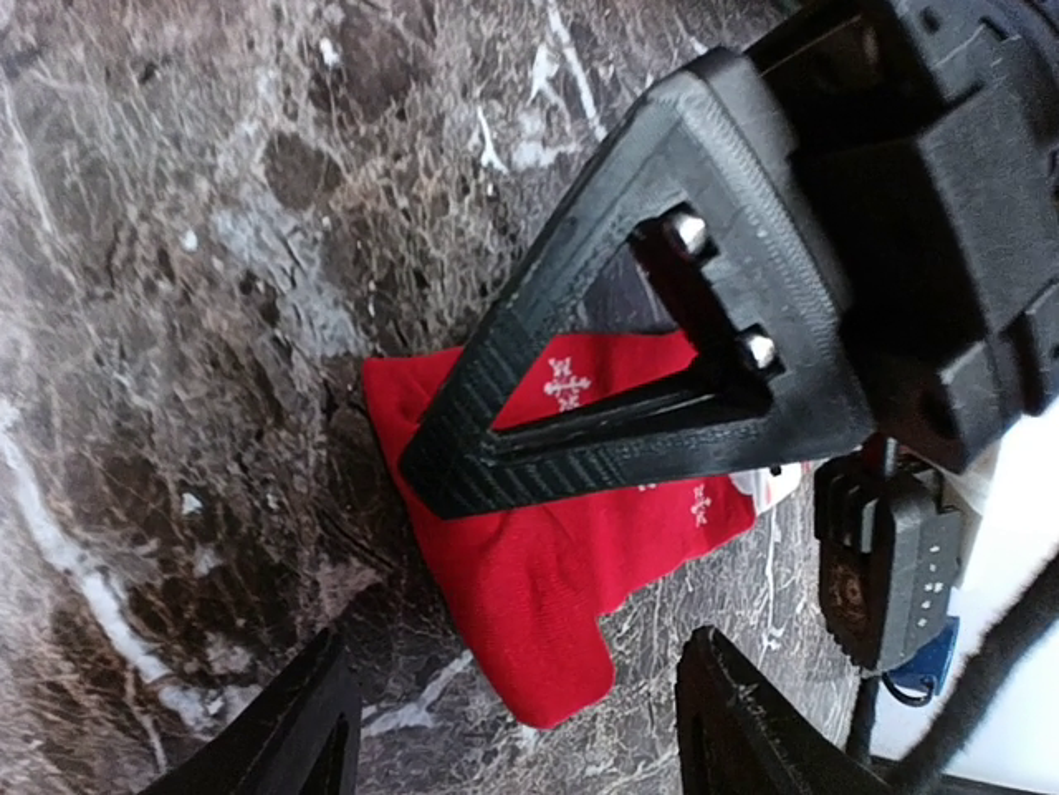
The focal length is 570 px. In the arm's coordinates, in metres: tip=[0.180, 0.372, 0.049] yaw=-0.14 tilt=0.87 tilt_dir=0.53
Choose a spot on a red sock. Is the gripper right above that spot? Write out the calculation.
Red sock: pixel (527, 578)
Going straight down, the gripper lands at: (485, 671)
Error right in the image ≈ 0.009 m
Error up in the image ≈ 0.017 m
Image right, in the arm's axes = (cos(yaw), sin(yaw)) = (cos(-0.14), sin(-0.14)) = (0.990, -0.140)
Image up, in the arm's axes = (-sin(yaw), cos(yaw)) = (0.140, 0.990)
Move = error right × image right + error up × image up = 0.009 × (0.990, -0.140) + 0.017 × (0.140, 0.990) = (0.011, 0.016) m
Goal = tip + move = (0.180, 0.372) + (0.011, 0.016) = (0.191, 0.388) m
Length of the move = √(0.011² + 0.016²) = 0.019 m
Lined up (within 0.02 m)? 0.019 < 0.02, so yes
